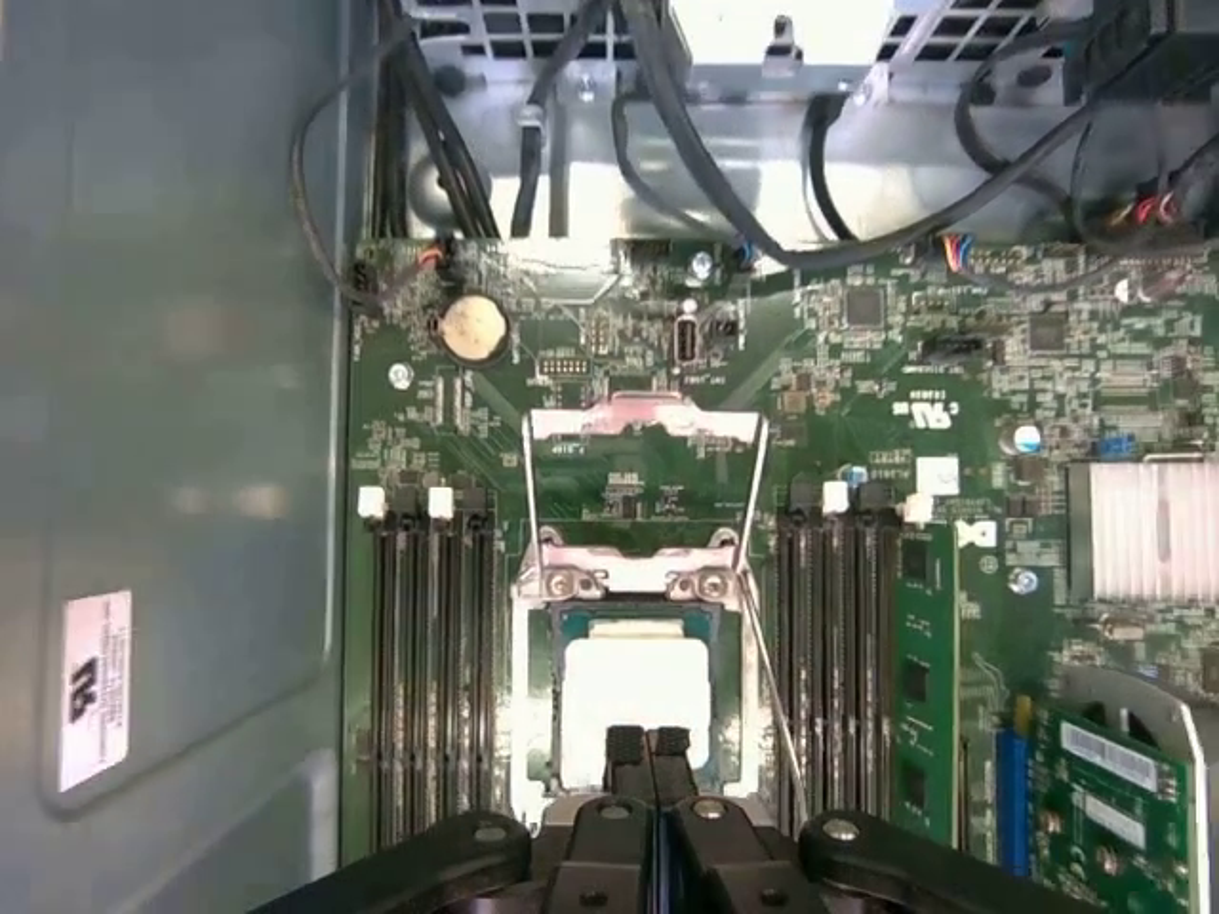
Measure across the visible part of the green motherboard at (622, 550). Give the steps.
True size ≈ 22.5 cm
Endpoints: (348, 550), (1072, 552)
Size in the image = √((1072 − 348)² + (552 − 550)²) = 724 px
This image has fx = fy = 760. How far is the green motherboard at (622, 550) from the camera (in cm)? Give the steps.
Distance from the camera = focal length × true size / size in the image = 760 × 22.5 / 724 = 23.6 cm
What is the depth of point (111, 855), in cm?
12.9
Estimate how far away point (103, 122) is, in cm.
12.2
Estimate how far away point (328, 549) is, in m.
0.228
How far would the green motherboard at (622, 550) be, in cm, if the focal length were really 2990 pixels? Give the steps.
Distance from the camera = focal length × true size / size in the image = 2990 × 22.5 / 724 = 92.9 cm
